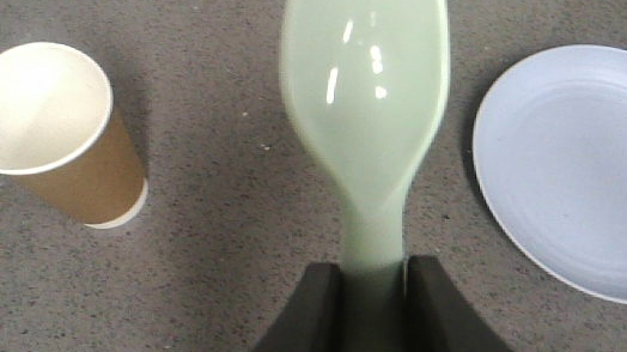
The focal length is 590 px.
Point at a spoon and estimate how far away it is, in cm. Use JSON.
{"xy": [365, 37], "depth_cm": 12.1}
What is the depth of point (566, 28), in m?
0.568
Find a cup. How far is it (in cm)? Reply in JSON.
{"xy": [65, 163], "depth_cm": 33.5}
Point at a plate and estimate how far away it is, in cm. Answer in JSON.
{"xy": [615, 173], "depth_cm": 48.4}
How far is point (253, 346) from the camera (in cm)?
41.4
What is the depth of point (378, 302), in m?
0.111
